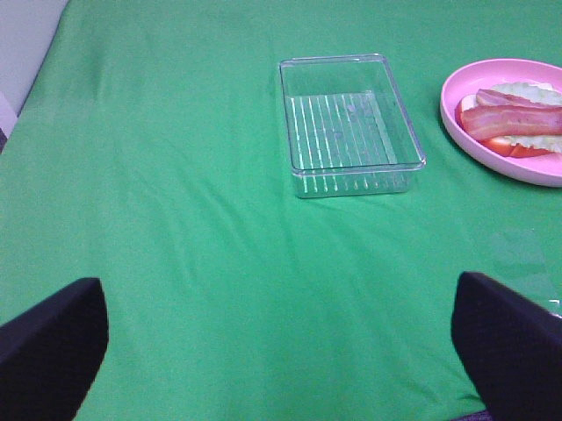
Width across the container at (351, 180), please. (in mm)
142 mm
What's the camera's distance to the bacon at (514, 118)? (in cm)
49.2 cm
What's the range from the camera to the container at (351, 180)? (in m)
0.461 m
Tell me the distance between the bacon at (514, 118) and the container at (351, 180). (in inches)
8.0 in
